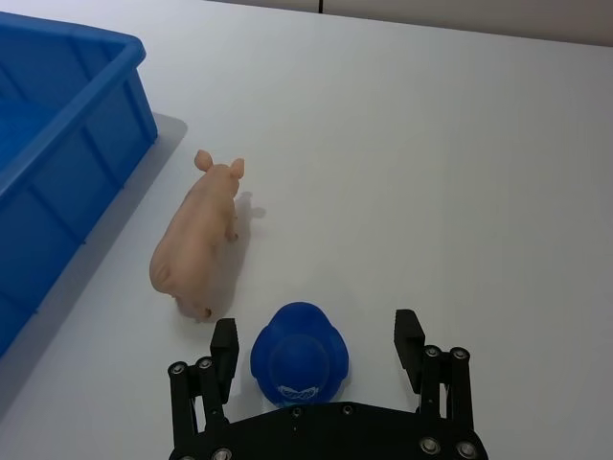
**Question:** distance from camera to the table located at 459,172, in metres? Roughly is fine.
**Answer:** About 0.28 metres.

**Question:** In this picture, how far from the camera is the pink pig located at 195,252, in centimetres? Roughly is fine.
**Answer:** Looks like 18 centimetres.

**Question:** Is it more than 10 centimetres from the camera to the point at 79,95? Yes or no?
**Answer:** yes

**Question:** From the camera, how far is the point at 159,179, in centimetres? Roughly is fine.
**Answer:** I'd estimate 27 centimetres.

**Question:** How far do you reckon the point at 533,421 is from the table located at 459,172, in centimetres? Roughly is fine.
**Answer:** Best guess: 17 centimetres.

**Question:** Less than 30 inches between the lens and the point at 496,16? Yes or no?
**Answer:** yes

